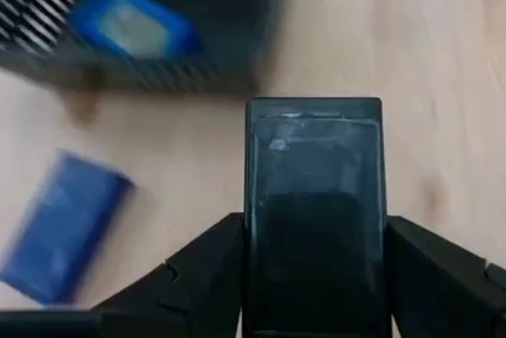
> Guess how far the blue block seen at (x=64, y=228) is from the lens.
Around 17.5 cm.
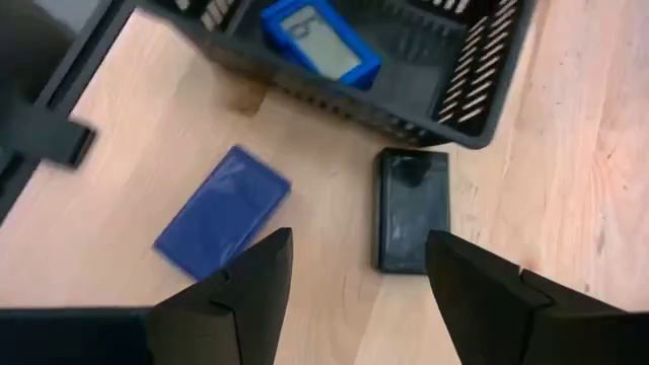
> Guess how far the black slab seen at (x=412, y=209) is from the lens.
Around 16.1 cm.
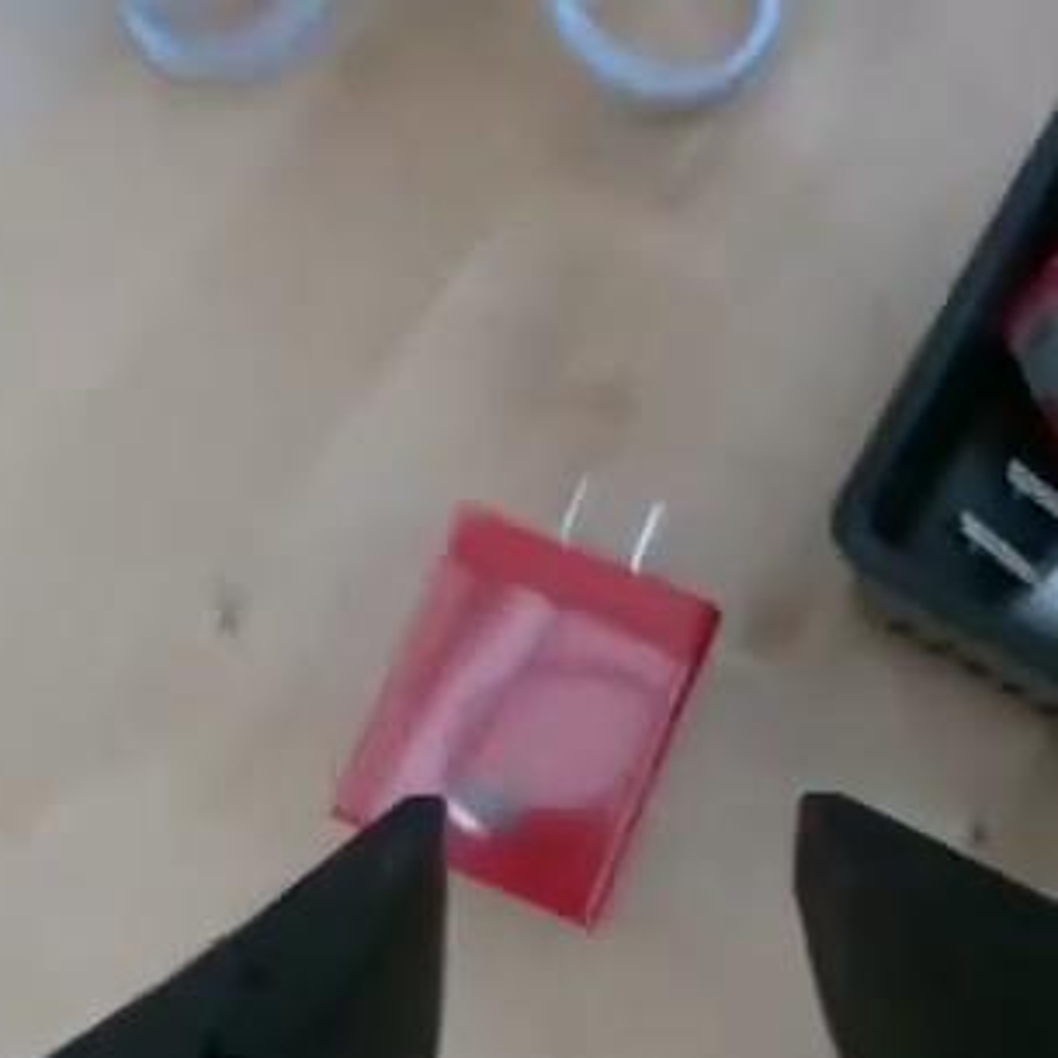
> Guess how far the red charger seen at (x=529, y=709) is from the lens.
Around 17.6 cm.
